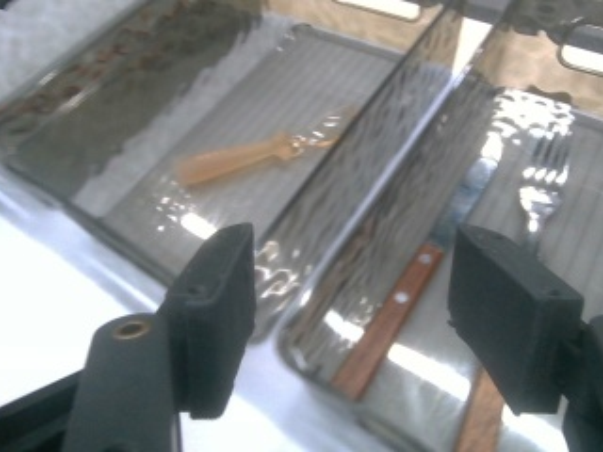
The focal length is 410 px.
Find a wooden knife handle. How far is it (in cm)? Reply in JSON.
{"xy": [210, 164], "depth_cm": 27.8}
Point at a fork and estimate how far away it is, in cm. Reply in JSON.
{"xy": [545, 174], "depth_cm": 26.2}
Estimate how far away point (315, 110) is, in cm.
31.5
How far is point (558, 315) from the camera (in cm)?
6.9
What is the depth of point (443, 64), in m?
0.289
